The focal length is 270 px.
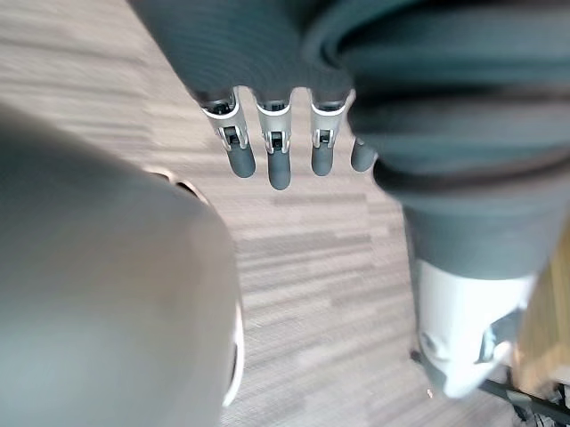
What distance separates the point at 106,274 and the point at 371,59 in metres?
0.106

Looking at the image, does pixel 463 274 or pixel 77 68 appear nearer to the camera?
pixel 463 274

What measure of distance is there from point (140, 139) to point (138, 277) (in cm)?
48.9

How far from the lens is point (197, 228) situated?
176 millimetres

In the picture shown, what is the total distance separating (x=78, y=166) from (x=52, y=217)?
4.1cm

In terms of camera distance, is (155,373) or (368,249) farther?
(368,249)

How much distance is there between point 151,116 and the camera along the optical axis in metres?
0.518

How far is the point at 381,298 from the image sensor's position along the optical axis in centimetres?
77.0

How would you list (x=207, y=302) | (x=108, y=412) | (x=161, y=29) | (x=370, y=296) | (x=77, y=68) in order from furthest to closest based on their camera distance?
(x=370, y=296) → (x=77, y=68) → (x=207, y=302) → (x=108, y=412) → (x=161, y=29)

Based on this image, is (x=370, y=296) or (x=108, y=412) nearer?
(x=108, y=412)

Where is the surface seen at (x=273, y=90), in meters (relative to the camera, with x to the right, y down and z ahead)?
(-0.006, -0.042, 0.086)

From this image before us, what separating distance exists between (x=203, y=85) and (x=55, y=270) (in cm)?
7.5

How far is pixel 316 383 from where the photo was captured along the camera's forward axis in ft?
2.135

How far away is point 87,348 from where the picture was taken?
0.083m

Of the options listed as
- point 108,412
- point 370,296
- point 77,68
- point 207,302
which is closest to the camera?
point 108,412

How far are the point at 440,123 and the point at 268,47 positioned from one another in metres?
0.044

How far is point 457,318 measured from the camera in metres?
0.079

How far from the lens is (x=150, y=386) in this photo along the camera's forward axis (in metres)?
0.100

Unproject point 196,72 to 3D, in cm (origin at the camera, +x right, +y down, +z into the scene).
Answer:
(-2.8, -4.3, 7.8)

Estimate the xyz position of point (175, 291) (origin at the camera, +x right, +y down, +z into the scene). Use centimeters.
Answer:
(-5.3, 3.2, 12.1)

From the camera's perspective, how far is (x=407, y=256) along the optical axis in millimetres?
832

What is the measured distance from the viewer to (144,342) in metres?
0.100

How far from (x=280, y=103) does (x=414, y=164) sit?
68 millimetres
